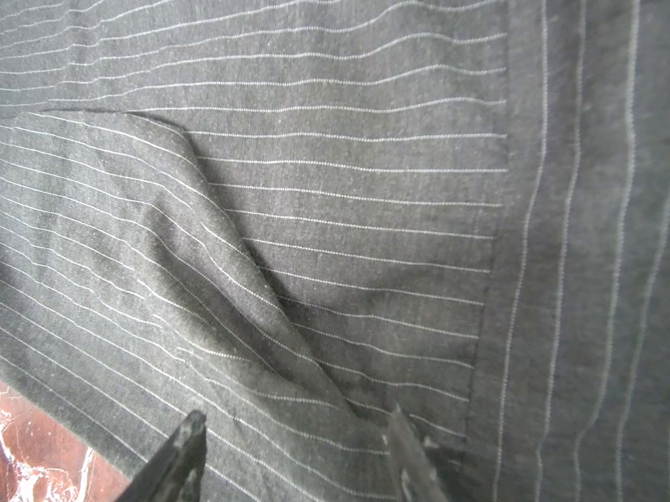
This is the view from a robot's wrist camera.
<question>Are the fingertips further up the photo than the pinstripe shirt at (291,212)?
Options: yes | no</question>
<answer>no</answer>
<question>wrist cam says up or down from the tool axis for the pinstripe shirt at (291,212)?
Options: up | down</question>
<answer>up</answer>
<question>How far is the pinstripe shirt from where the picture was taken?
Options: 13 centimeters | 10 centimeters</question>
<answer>13 centimeters</answer>
